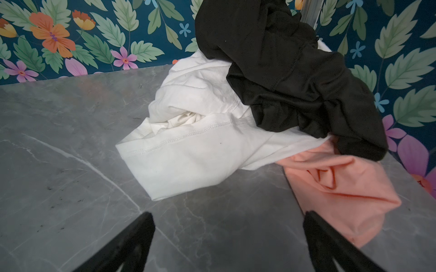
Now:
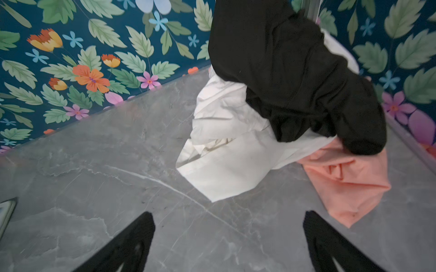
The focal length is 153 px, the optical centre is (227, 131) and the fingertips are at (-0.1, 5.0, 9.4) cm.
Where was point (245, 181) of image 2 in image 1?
[206, 174]
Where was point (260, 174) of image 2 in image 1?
[229, 166]
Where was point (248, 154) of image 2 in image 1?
[218, 137]
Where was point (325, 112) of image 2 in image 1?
[319, 101]
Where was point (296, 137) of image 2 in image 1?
[281, 126]
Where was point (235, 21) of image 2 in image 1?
out of view
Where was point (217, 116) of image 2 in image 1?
[187, 85]
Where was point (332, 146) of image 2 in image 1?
[322, 150]
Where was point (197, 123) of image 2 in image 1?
[161, 91]
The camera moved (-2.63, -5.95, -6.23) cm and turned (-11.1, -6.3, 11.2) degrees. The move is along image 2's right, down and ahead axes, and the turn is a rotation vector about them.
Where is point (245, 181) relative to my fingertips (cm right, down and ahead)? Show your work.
Match in image 1: (206, 174)
Lens distortion: small
Corrected for the turn = (206, 174) rotated by (11.1, 6.3, -11.2) degrees = (229, 145)
Parallax in y = 145 - 181 = -36 px
Pixels from centre = 145 - 131 = 14 px
Depth = (focal length * move down - pixels from centre * move ahead) / parallax = (153 * (-5.95) - 14 * (-6.23)) / (-36) = (-910.35 - (-87.22)) / (-36) = -823.13 / (-36) = 22.9 cm
Right of the camera ≈ 2.6 cm
Down from the camera ≈ 7.1 cm
From the fingertips = (right, down, depth) - fingertips = (2.6, 7.1, 22.9) - (-0.1, 5.0, 9.4) = (2.7, 2.1, 13.5) cm
Between the fingers? no
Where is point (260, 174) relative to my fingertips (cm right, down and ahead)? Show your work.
Match in image 1: (229, 166)
Lens distortion: small
Corrected for the turn = (229, 166) rotated by (11.1, 6.3, -11.2) degrees = (249, 133)
Parallax in y = 133 - 174 = -41 px
Pixels from centre = 133 - 131 = 2 px
Depth = (focal length * move down - pixels from centre * move ahead) / parallax = (153 * (-5.95) - 2 * (-6.23)) / (-41) = (-910.35 - (-12.46)) / (-41) = -897.89 / (-41) = 21.9 cm
Right of the camera ≈ 4.7 cm
Down from the camera ≈ 5.8 cm
From the fingertips = (right, down, depth) - fingertips = (4.7, 5.8, 21.9) - (-0.1, 5.0, 9.4) = (4.8, 0.8, 12.5) cm
Between the fingers? no
